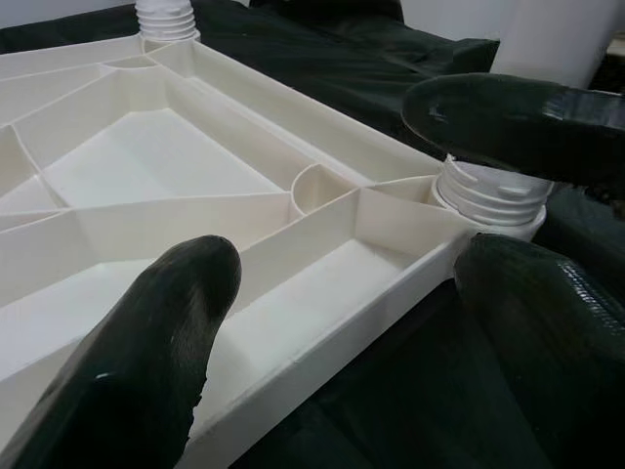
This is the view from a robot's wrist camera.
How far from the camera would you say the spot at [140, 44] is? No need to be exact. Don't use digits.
two hundred ninety-nine millimetres

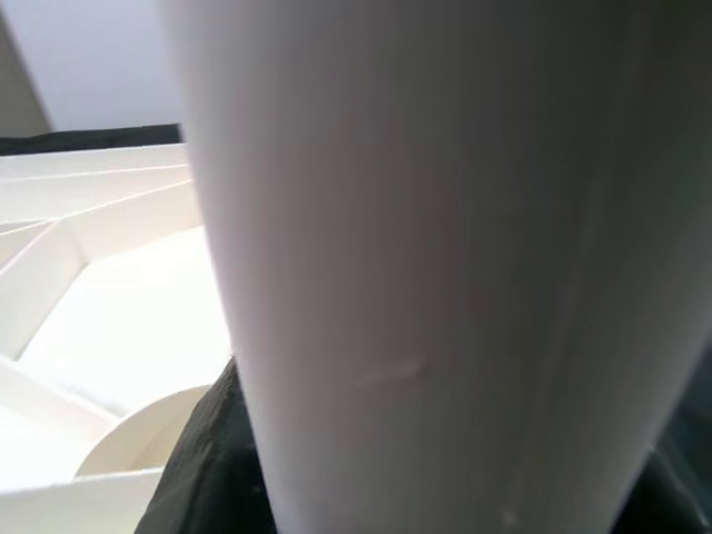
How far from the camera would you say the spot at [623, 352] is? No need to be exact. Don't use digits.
fifty-four millimetres

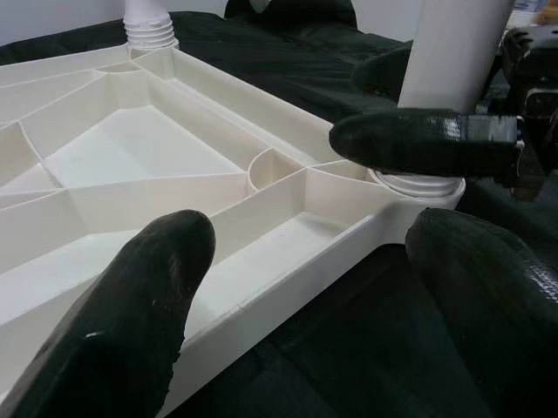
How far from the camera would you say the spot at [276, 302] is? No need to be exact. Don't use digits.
one hundred twenty-four millimetres

